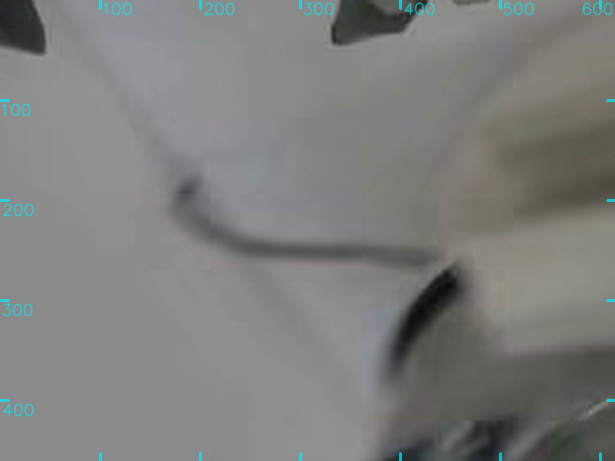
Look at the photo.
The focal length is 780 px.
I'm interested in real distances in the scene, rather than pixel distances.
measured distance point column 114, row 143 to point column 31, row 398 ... 16.0 cm
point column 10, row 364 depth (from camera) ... 41.0 cm
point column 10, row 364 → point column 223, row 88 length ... 20.4 cm
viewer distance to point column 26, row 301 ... 41.5 cm
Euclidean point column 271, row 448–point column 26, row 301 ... 21.0 cm
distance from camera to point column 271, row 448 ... 54.1 cm
